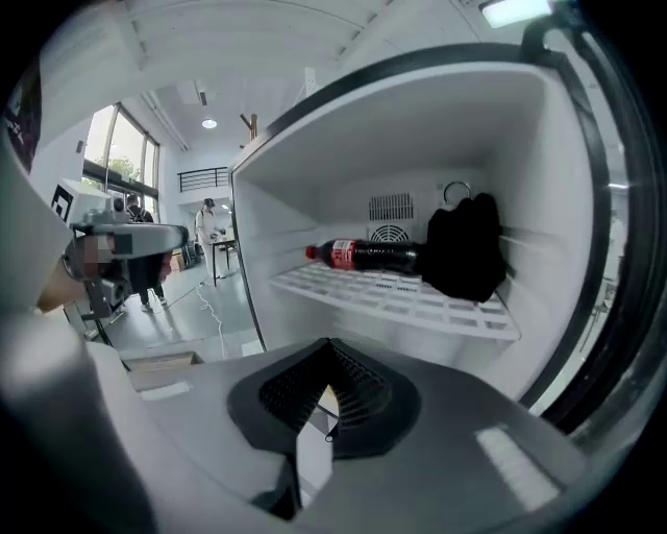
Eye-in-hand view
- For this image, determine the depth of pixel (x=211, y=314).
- 146.9 centimetres
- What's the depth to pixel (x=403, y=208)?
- 27.2 centimetres
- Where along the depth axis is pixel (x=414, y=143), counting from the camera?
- 15.0 centimetres
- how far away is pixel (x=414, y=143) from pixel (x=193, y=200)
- 743.3 centimetres
